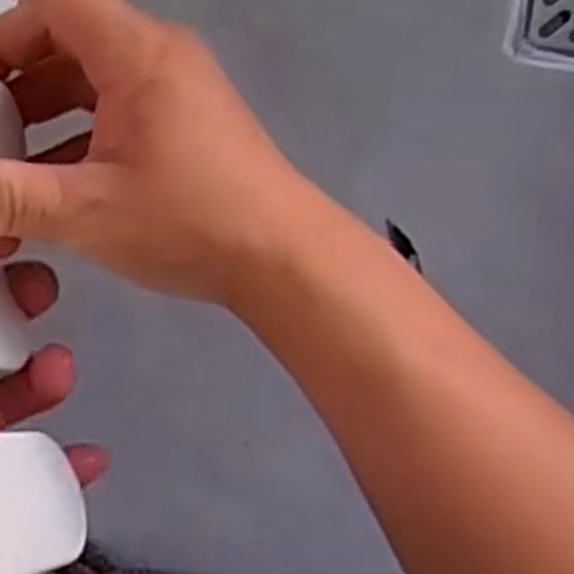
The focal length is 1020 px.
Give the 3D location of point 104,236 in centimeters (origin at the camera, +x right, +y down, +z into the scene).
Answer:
(-4.8, -1.4, 26.7)

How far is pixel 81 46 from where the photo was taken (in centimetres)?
26.4

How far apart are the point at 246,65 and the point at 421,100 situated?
0.07m

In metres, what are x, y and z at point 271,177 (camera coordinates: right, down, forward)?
(-0.004, -0.030, 0.273)

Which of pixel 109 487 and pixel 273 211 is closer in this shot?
pixel 273 211

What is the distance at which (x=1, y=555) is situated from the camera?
24.3 cm

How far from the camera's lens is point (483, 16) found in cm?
41.9

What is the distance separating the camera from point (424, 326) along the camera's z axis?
0.27 metres

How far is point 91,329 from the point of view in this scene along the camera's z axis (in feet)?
1.51

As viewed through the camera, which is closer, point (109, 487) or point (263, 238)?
point (263, 238)

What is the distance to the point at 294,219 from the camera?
27.2 centimetres

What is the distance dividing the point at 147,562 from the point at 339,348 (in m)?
0.23

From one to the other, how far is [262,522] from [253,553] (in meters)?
0.01

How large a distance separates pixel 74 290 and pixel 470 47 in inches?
8.00

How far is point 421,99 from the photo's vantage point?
425 mm

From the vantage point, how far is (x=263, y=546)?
454 millimetres

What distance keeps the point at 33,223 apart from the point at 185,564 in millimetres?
237

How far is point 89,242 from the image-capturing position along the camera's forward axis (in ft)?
0.88

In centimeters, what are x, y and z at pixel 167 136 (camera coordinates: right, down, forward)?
(-3.1, -3.9, 26.2)

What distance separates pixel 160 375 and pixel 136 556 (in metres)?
0.08

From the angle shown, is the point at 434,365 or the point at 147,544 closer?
the point at 434,365
